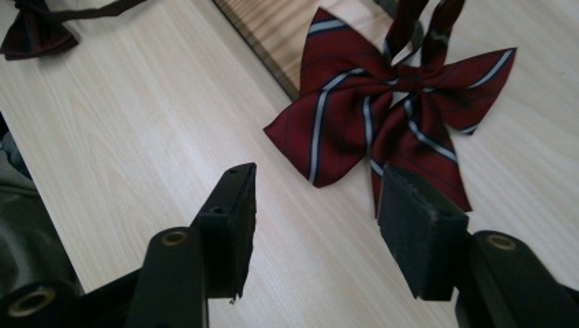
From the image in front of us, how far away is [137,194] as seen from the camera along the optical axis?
0.248 metres

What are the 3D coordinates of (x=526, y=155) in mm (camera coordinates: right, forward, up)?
(162, 201, 6)

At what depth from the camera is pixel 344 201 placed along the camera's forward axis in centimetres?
21.9

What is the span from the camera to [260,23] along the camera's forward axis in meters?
0.239

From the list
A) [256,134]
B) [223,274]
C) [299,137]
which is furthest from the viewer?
[256,134]

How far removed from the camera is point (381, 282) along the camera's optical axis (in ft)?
0.679

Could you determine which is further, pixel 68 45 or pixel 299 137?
pixel 68 45

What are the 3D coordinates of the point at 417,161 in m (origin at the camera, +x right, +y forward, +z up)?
(0.090, 0.207, 0.001)

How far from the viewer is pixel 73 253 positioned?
0.250 metres

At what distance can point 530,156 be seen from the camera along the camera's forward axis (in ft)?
0.659

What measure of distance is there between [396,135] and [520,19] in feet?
0.416

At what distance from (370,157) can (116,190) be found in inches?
8.31

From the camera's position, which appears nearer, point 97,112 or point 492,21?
point 492,21

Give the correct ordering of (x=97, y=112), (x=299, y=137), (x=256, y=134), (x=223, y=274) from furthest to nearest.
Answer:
(x=97, y=112)
(x=256, y=134)
(x=299, y=137)
(x=223, y=274)

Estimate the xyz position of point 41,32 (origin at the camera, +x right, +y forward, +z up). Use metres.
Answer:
(-0.227, 0.270, 0.121)

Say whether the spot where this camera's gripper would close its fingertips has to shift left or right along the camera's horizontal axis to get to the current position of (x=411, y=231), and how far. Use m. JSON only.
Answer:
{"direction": "right", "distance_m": 0.024}

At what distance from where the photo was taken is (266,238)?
22.5 cm

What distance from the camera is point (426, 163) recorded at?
20.6 centimetres

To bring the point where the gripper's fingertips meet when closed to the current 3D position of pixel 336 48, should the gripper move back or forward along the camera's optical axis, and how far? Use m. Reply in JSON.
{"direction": "forward", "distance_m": 0.061}

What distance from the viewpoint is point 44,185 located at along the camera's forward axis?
26.4cm

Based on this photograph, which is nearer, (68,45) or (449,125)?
(449,125)

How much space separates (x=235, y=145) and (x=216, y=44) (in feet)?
0.297

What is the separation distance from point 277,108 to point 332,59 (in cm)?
7.0

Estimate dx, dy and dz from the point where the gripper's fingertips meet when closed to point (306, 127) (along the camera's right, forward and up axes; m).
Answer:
(0.003, 0.084, 0.030)

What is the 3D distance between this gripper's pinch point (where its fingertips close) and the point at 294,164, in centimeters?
9.6

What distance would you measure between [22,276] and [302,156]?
0.306 m

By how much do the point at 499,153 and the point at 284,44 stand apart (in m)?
0.175
